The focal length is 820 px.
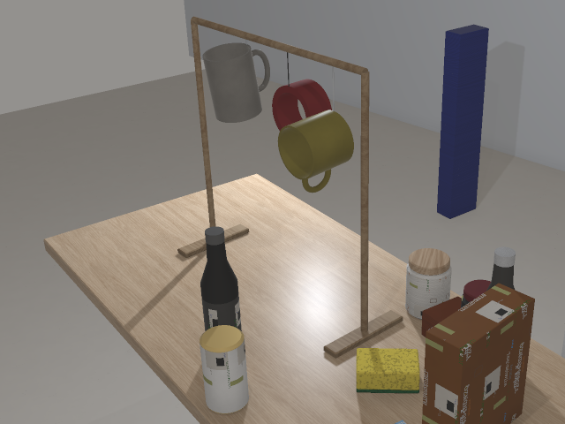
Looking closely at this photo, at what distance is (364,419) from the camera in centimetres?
121.8

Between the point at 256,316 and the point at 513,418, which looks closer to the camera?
the point at 513,418

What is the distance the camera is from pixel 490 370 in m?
1.091

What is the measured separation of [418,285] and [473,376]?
35.5 cm

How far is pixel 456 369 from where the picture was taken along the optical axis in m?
1.042

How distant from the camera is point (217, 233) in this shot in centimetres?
127.0

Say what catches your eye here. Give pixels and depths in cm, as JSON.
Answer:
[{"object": "bottle", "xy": [219, 284], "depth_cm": 129.3}, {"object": "box", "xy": [478, 360], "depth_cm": 105.9}, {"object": "mug", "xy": [235, 81], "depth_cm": 137.0}, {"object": "sponge", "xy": [387, 370], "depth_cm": 125.3}]

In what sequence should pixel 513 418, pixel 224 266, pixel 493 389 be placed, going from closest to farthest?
pixel 493 389
pixel 513 418
pixel 224 266

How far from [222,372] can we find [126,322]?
0.333 metres

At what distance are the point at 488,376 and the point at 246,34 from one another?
0.688 m

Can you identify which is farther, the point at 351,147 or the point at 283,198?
the point at 283,198

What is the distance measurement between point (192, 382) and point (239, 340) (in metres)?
0.162

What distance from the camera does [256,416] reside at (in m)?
1.235

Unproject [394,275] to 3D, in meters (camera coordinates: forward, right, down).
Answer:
(1.577, 0.216, 0.122)

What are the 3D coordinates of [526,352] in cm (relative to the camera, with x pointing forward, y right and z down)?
(115.3, 34.7, 20.0)

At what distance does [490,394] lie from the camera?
1114 millimetres

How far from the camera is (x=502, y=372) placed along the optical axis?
111.9 cm

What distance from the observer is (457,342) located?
103.6 cm
